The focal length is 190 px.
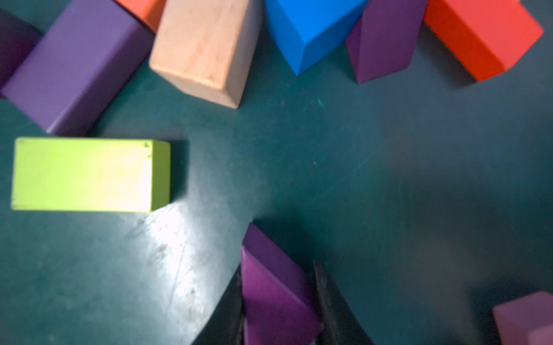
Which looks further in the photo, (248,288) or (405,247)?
(405,247)

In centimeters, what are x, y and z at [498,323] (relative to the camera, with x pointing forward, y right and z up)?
(9.7, 11.1, -7.6)

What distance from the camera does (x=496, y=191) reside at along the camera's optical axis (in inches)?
3.95

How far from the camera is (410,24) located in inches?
3.30

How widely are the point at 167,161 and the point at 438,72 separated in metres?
0.145

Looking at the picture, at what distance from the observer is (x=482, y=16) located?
8.8 centimetres

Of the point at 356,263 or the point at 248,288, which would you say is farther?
the point at 356,263

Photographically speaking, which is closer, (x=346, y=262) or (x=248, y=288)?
(x=248, y=288)

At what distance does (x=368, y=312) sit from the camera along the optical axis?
0.099 meters

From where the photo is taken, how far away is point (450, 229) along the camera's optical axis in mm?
100

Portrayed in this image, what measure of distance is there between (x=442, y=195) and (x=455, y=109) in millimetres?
43

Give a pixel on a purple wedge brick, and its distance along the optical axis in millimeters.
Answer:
(275, 298), 70 millimeters

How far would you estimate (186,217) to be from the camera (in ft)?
0.324

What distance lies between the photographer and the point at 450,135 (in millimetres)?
101

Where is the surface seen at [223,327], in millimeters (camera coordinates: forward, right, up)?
(61, -17, -48)

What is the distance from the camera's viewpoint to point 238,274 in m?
0.084

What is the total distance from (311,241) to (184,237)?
0.213ft

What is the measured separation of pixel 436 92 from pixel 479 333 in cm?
11.8
